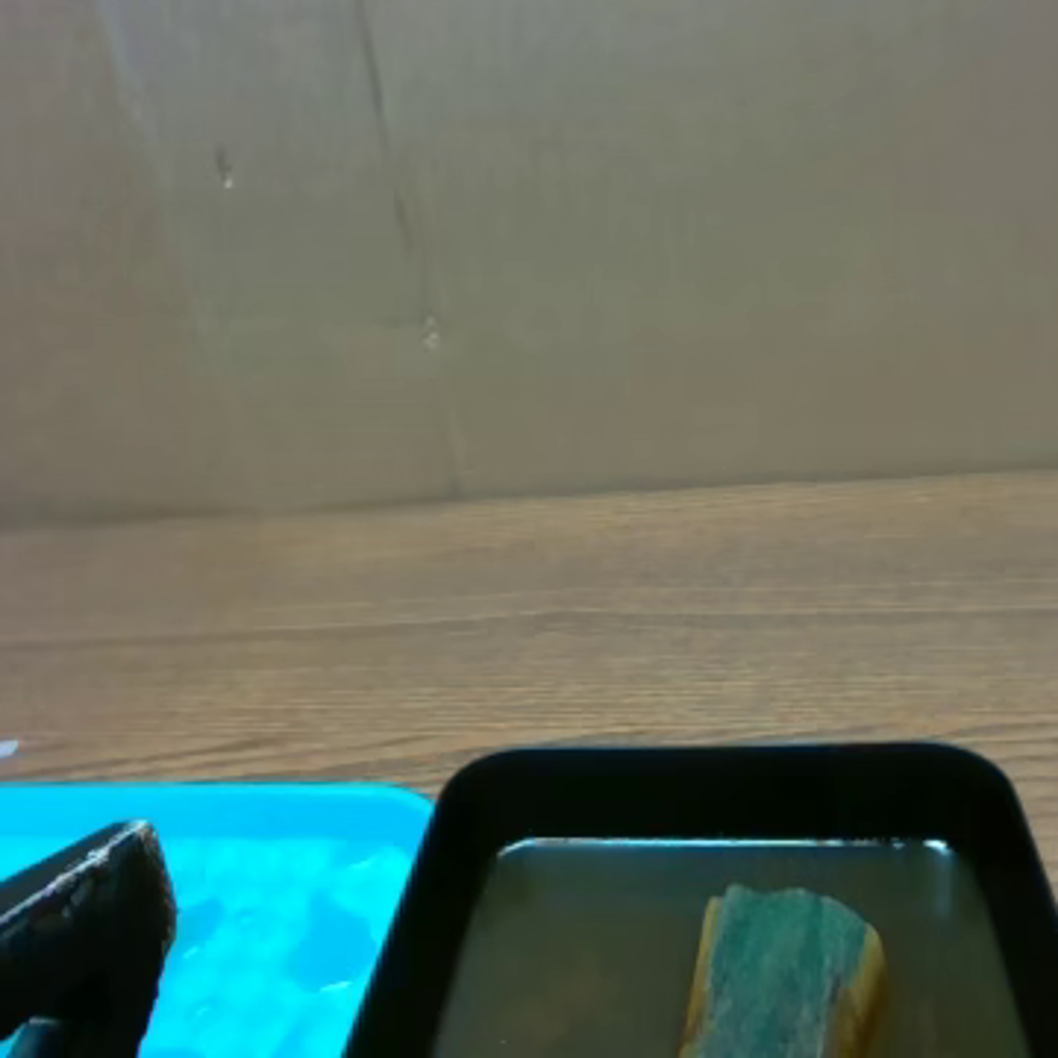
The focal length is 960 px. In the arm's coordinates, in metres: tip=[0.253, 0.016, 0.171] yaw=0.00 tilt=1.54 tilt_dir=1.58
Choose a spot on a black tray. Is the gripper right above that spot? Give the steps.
Black tray: pixel (718, 794)
Going straight down, the gripper lands: below the image
Gap right in the image ≈ 0.017 m
Gap up in the image ≈ 0.192 m
Image right, in the arm's axes = (cos(yaw), sin(yaw)) = (cos(0.00), sin(0.00)) = (1.000, 0.000)
Image up, in the arm's axes = (-sin(yaw), cos(yaw)) = (0.000, 1.000)
Move = gap right × image right + gap up × image up = 0.017 × (1.000, 0.000) + 0.192 × (0.000, 1.000) = (0.017, 0.192) m
Goal = tip + move = (0.253, 0.016) + (0.017, 0.192) = (0.270, 0.208) m
Distance to move = √(0.017² + 0.192²) = 0.193 m
Lined up (within 0.02 m)? 0.193 ≥ 0.02, so no
